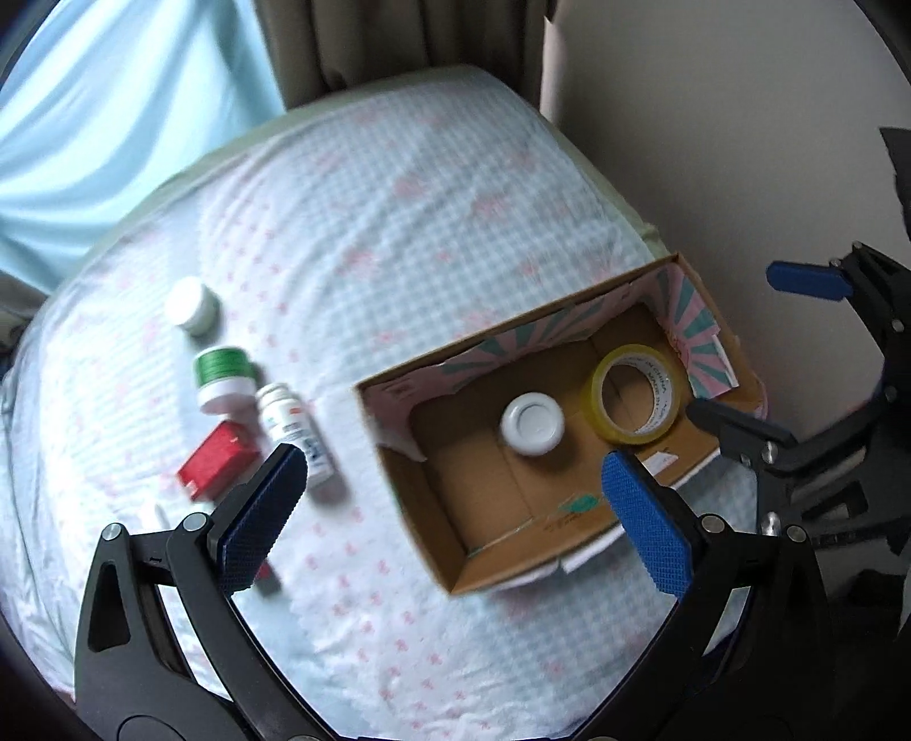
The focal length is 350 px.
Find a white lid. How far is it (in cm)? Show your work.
Location: (533, 426)
Edges: (500, 424), (564, 424)
Apparent size = 564 - 500 = 64 px
Actual size ~ 5.5 cm
Distance from the camera = focal length * actual size / apparent size = 350 * 5.5 / 64 = 30.1 cm
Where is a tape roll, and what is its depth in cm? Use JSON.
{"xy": [643, 358], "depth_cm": 31.1}
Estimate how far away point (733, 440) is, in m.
0.100
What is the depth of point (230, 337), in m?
0.369
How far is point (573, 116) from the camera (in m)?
0.628
